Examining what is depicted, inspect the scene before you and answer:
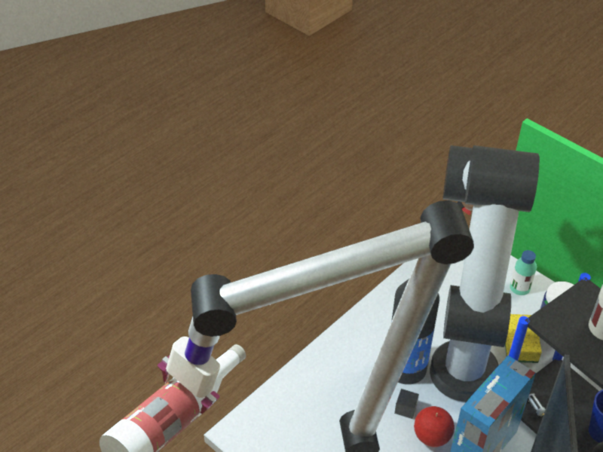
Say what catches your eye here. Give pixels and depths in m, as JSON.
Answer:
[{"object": "bottle", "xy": [524, 273], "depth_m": 2.137}, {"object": "screwdriver", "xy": [536, 404], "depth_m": 1.947}]

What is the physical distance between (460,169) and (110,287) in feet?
4.854

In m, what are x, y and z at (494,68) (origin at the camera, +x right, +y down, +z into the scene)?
(0.769, -0.625, 3.813)

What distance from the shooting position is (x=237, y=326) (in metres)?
2.887

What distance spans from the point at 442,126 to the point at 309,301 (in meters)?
0.987

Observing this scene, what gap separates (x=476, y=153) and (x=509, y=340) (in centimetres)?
51.2

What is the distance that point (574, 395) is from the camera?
78.25 inches

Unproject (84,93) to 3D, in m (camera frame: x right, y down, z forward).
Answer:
(-0.828, -0.508, 3.665)

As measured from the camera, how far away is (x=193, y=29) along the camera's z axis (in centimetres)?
397.5

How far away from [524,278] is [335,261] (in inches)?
35.41

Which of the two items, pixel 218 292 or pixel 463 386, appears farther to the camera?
pixel 463 386

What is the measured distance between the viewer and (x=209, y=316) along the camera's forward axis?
1.378 m

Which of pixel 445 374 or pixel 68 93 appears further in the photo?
pixel 68 93

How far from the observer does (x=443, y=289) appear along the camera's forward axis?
219.7 centimetres

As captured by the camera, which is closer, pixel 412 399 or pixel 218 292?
pixel 218 292

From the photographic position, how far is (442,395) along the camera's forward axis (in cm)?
199.4

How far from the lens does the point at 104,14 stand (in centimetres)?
393.1

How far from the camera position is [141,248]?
3.103 m
